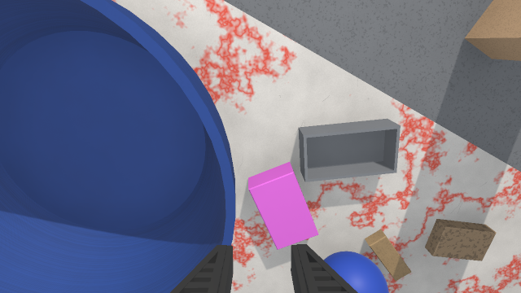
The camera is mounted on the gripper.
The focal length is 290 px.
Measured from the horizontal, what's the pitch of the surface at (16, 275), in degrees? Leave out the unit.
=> 77
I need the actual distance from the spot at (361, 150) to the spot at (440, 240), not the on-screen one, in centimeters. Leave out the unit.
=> 12.2
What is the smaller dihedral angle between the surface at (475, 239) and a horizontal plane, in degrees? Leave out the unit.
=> 0
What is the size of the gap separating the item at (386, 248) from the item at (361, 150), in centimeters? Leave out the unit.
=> 7.1
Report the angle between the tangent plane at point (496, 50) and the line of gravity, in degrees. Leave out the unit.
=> 0
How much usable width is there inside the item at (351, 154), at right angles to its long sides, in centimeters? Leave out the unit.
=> 3.6
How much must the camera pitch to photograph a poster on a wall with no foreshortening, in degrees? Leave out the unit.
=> 70
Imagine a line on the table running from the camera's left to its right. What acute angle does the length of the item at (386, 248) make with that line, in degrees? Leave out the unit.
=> 53
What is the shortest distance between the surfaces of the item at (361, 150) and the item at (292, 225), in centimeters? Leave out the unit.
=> 0.6
